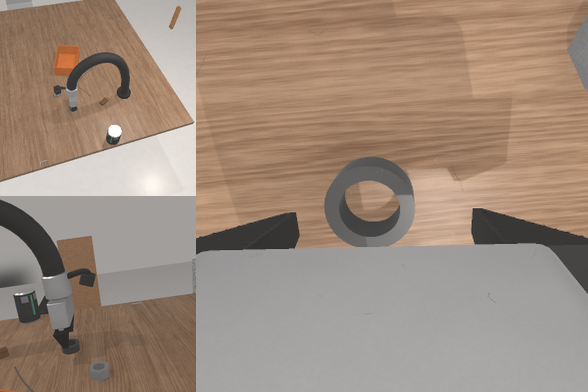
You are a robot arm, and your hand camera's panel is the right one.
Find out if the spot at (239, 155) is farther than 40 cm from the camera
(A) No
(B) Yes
(A) No
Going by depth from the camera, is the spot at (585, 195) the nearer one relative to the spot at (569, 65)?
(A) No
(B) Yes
(A) No
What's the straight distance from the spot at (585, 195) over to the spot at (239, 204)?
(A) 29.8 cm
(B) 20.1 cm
(B) 20.1 cm
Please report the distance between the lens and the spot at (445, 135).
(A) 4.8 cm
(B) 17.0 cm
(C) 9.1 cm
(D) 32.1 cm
(B) 17.0 cm
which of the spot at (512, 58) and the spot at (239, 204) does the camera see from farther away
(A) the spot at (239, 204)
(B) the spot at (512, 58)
(A) the spot at (239, 204)
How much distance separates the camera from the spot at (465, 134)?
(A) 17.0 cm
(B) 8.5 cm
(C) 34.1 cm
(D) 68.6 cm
(A) 17.0 cm
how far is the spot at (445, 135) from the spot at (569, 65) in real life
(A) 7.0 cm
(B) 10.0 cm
(A) 7.0 cm
